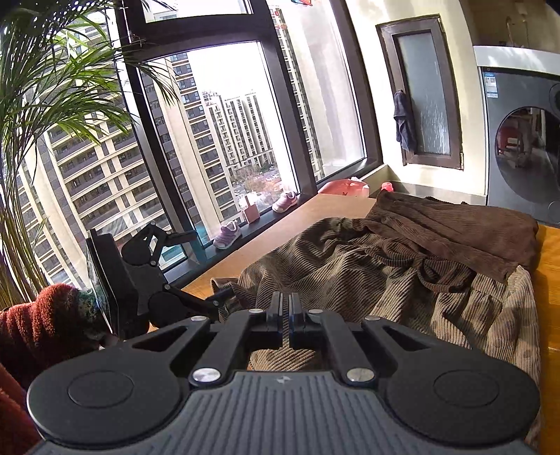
Tell me how far into the scene pixel (370, 98) sits, measured from the camera.
1.5 m

How far back from the lens is pixel (442, 146)?
1.4 m

Where along the depth axis is pixel (309, 21), counting from the camera?
1.2 m

